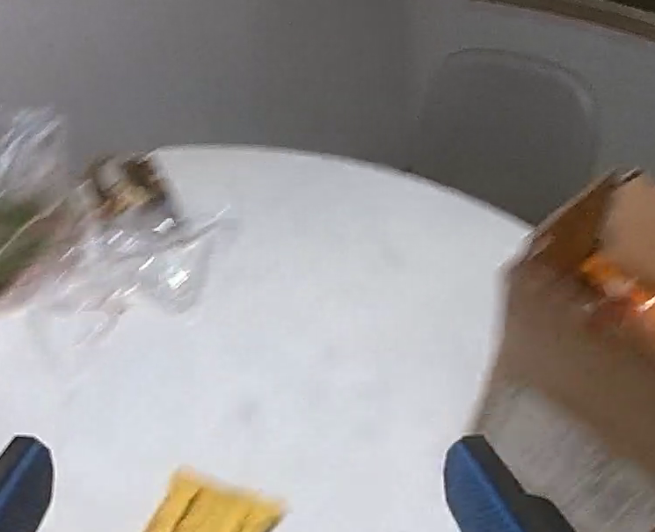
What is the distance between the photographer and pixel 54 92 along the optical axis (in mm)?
1013

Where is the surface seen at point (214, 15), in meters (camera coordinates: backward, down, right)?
(-1.274, -0.656, -0.273)

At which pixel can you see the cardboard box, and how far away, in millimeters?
(647, 366), 215 millimeters

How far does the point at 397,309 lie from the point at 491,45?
5.437 ft

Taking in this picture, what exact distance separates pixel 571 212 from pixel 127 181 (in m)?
0.46

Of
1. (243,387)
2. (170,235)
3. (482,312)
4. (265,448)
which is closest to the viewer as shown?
(265,448)

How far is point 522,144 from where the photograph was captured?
109.5 cm

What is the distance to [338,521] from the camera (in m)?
0.32

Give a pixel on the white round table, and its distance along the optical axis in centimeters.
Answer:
(322,314), 49.1 centimeters

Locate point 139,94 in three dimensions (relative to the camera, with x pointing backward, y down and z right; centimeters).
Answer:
(-118.9, -41.7, -43.9)

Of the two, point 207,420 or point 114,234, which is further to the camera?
point 114,234

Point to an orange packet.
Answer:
(625, 301)

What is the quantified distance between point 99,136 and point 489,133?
0.88 meters

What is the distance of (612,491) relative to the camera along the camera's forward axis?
26.5 centimetres

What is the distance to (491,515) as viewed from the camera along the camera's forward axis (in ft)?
0.30

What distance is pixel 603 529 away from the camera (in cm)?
27.9

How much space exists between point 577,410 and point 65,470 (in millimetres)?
347

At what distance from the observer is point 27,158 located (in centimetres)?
44.0

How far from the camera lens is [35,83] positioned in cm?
97.2

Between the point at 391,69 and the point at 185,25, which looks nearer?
the point at 185,25
